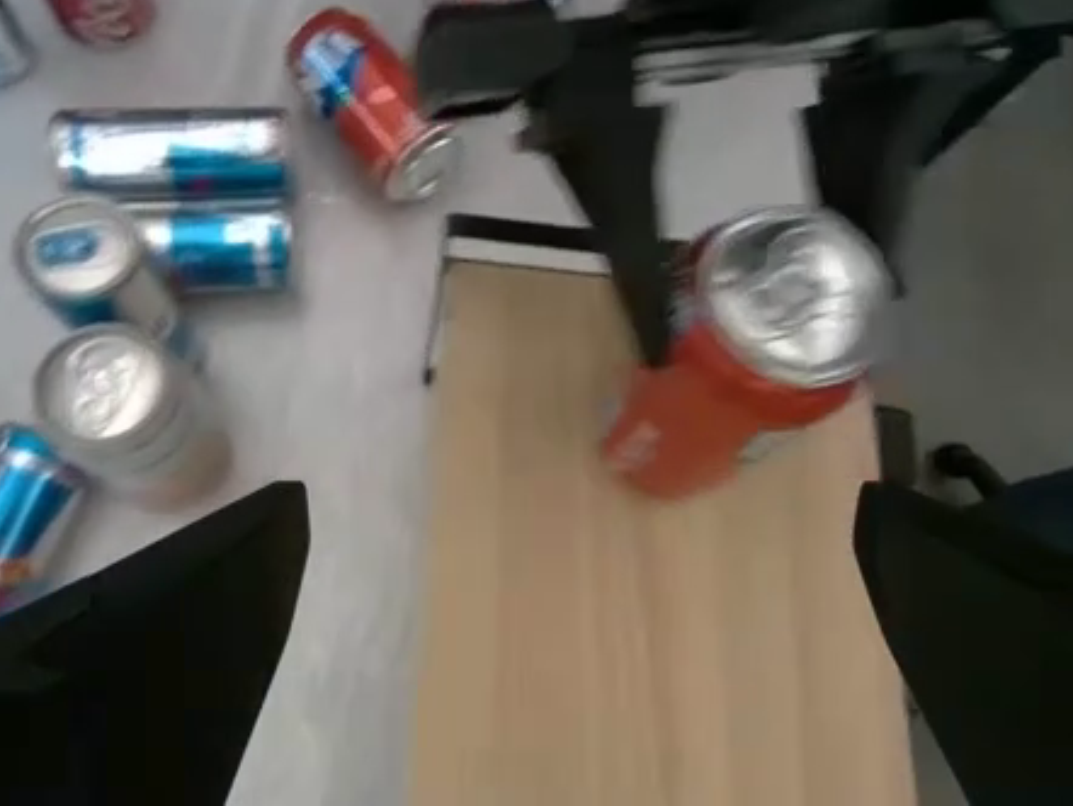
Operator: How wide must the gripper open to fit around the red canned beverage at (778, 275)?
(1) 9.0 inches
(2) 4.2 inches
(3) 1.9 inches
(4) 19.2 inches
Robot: (3) 1.9 inches
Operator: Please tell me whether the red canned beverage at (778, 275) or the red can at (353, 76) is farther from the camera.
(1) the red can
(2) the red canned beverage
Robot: (1) the red can
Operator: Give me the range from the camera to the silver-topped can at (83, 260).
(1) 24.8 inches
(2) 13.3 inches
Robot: (2) 13.3 inches
